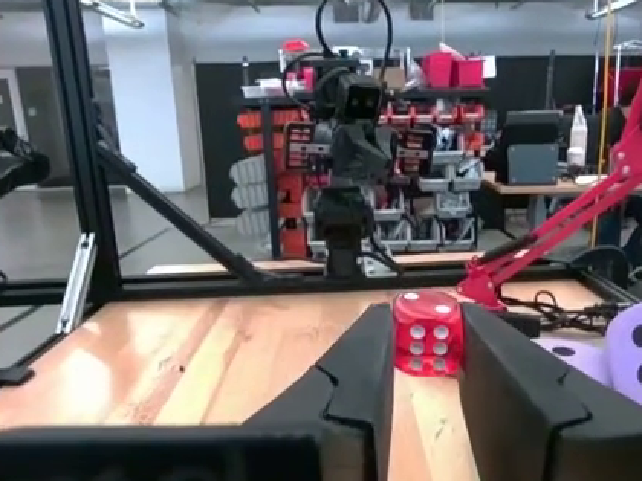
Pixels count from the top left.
what depth is pixel [460, 170] at
Report lengths in meters. Tell me briefly.
I'd estimate 2.13 m.

what depth is pixel [463, 205] at
Report lengths in meters. Tell me briefly.
I'd estimate 2.17 m.

what depth is pixel [268, 48] at
Report lengths in meters. Tell me briefly.
I'd estimate 4.68 m.

what depth is pixel [502, 156] at
Report lengths in meters. Tell me briefly.
I'd estimate 2.17 m.

what depth is pixel [613, 339] at
Report lengths in meters. Tell me briefly.
I'd estimate 0.30 m.

